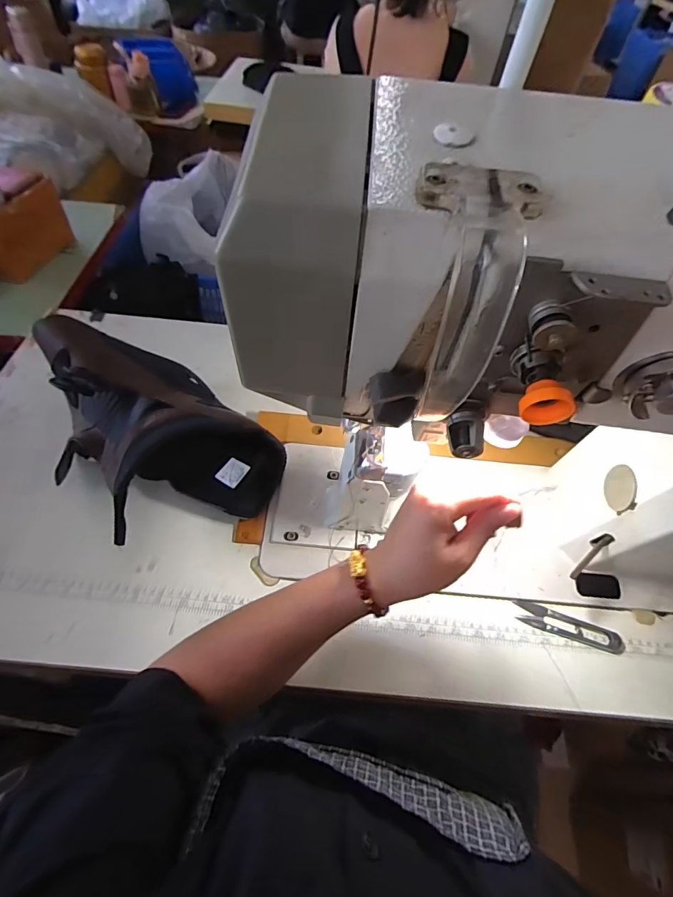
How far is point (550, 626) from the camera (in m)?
0.50
